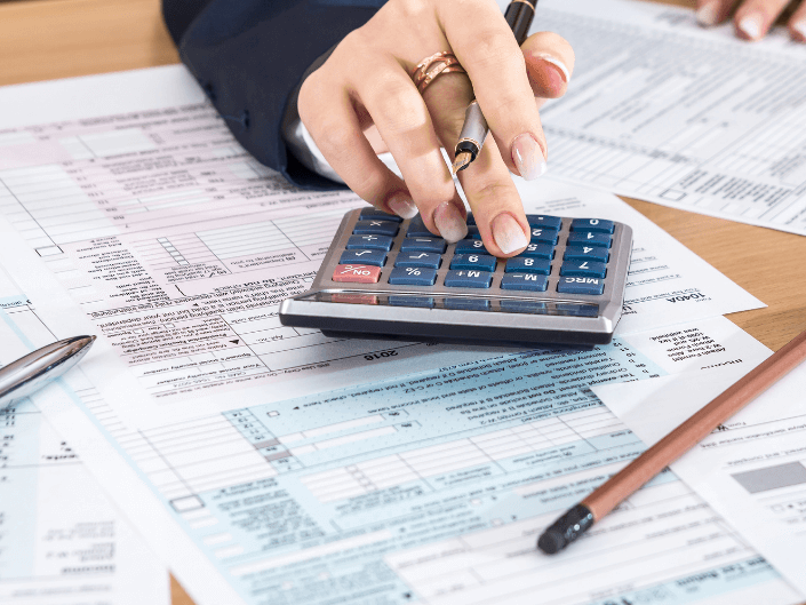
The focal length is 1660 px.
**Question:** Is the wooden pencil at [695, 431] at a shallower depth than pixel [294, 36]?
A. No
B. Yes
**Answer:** B.

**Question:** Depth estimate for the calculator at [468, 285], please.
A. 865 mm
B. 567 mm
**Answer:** B.

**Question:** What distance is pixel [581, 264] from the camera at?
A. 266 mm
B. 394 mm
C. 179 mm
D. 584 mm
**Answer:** D.

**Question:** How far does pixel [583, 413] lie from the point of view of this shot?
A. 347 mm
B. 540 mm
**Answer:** B.

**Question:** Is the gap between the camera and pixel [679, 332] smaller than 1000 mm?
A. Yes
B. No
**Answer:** A.

